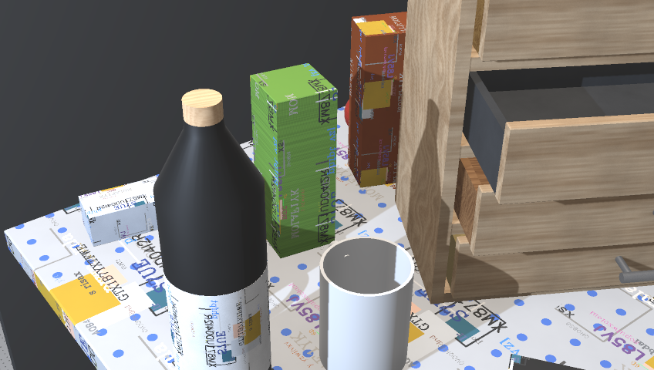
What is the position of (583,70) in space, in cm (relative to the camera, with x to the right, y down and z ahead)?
(26.7, -11.9, 88.8)

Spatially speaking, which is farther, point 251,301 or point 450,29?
point 450,29

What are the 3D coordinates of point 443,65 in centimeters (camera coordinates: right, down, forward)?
(10.8, -11.1, 79.4)

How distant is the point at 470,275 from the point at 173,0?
0.542 m

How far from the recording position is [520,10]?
2.360ft

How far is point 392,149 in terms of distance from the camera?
1.072m

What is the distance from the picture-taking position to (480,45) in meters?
0.744

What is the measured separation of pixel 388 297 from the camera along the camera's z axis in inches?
29.74

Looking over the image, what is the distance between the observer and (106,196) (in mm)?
998

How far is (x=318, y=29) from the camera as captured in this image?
1.299 m

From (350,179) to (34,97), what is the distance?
411mm

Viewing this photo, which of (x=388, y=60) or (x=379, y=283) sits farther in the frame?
(x=388, y=60)

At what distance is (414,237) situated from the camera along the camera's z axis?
38.09 inches

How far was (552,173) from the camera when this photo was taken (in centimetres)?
71.0

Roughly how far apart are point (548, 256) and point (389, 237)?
20.1 centimetres

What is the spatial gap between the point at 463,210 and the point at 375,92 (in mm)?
239

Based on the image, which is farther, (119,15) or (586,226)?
(119,15)
